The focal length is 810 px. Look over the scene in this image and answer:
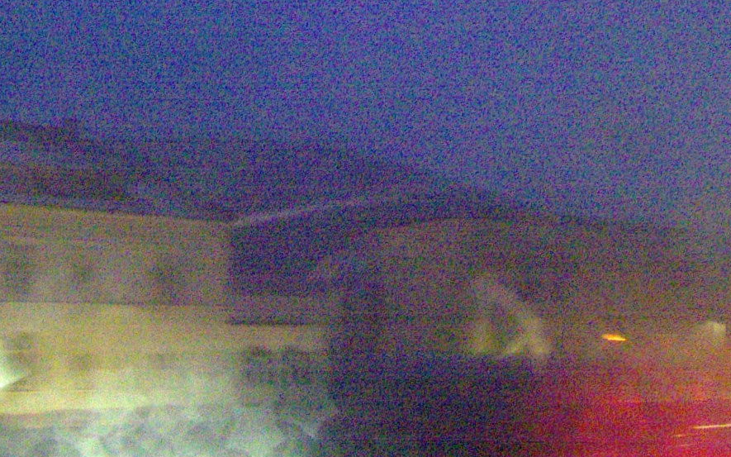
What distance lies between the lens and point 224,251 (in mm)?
40008

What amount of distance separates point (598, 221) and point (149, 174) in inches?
1325

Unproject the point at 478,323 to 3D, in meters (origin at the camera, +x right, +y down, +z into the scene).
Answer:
(6.86, 5.69, 51.72)

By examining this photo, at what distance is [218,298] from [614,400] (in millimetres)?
36895

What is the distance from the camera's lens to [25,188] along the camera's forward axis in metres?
34.5

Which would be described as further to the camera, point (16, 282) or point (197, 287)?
point (197, 287)

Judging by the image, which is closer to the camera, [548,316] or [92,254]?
[92,254]

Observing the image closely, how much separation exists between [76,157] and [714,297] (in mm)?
49233

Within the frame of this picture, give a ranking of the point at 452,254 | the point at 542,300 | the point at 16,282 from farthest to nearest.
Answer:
the point at 542,300 → the point at 452,254 → the point at 16,282

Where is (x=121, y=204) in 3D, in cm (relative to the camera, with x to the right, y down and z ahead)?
(-1120, -114, 3666)

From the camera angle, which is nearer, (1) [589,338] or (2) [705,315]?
(1) [589,338]

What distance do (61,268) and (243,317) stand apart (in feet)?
31.7

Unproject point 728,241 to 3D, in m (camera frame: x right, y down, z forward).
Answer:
(27.34, 1.31, 68.00)

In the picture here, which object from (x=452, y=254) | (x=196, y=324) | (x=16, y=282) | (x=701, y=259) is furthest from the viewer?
(x=701, y=259)

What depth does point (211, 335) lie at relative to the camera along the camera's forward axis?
3949 cm

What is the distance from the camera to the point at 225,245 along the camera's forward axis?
40205 millimetres

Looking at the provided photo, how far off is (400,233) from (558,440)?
52154 mm

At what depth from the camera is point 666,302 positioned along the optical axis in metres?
63.0

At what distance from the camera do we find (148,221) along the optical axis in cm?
3785

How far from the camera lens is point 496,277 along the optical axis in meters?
53.0

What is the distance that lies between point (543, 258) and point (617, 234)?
733cm

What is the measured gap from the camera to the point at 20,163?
3487cm

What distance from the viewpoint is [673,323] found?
63.4 metres
